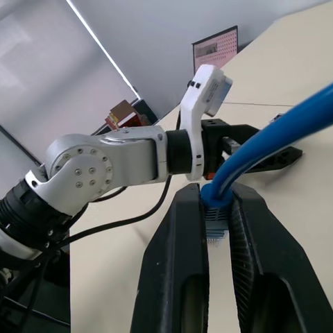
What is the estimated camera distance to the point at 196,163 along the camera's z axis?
10.36 inches

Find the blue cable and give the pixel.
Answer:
(299, 111)

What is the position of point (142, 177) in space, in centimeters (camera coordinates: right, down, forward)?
(-2.3, 1.1, 27.1)

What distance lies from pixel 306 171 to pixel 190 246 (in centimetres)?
23.7

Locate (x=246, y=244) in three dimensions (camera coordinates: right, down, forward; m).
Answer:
(0.019, 0.019, 0.064)

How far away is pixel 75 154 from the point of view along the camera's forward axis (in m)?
0.235

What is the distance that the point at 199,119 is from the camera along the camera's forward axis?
10.10 inches

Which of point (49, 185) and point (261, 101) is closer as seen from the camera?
point (49, 185)

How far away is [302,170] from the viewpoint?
0.264m

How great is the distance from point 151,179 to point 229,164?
211 millimetres

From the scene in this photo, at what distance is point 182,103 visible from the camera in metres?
0.270

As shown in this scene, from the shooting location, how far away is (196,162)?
0.263 metres

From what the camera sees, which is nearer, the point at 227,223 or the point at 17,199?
the point at 227,223

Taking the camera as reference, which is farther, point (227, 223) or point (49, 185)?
point (49, 185)

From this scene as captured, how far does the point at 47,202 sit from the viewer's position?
0.243 metres

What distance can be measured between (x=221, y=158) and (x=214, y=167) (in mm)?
12

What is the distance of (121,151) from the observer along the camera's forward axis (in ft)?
0.829
